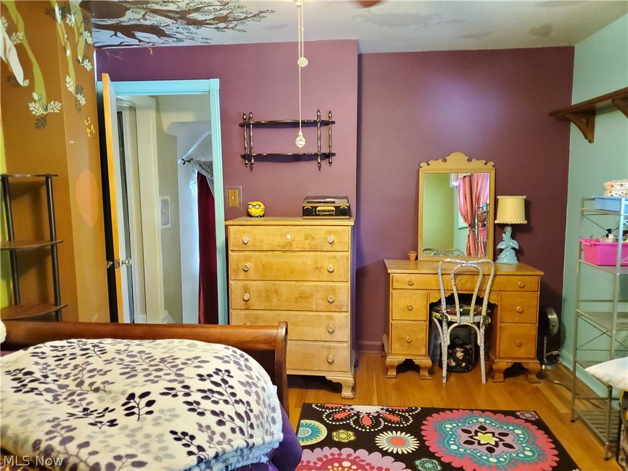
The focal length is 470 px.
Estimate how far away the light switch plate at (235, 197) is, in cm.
347.8
